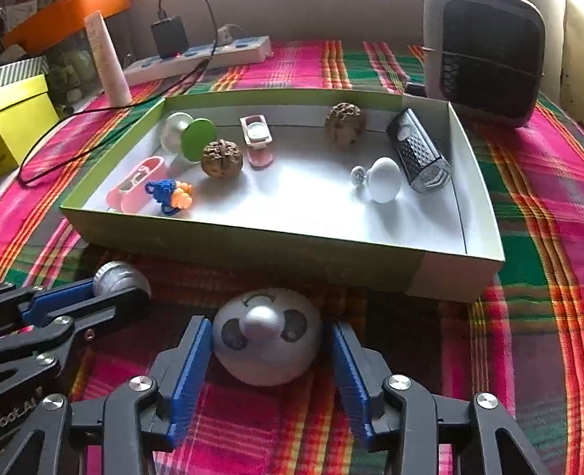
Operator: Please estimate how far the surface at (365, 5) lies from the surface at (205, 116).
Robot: 429 mm
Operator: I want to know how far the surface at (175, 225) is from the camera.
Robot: 134 mm
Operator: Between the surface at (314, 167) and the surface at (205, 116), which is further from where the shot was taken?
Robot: the surface at (205, 116)
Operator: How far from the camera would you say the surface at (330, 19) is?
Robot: 469 mm
